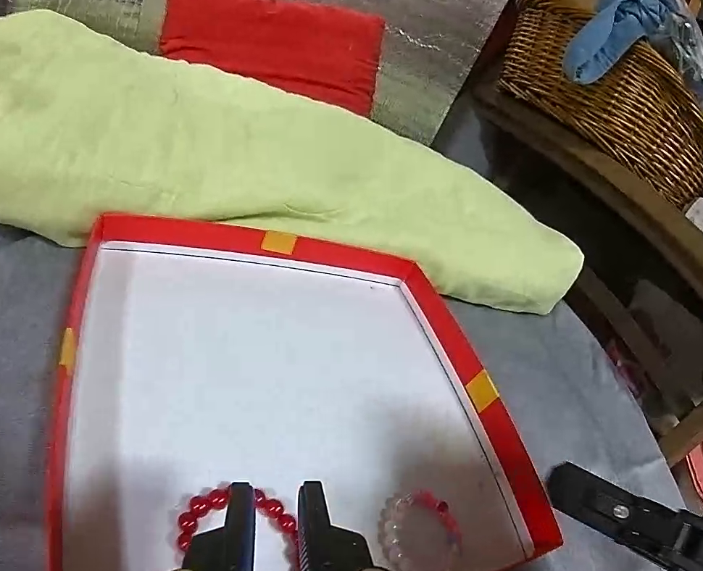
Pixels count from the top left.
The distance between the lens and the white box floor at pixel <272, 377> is ten inches.
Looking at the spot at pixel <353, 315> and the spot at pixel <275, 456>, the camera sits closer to the spot at pixel <275, 456>.
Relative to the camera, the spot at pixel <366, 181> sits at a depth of sixteen inches.
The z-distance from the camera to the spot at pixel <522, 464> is ten inches.
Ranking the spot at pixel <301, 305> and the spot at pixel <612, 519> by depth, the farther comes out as the spot at pixel <301, 305>.
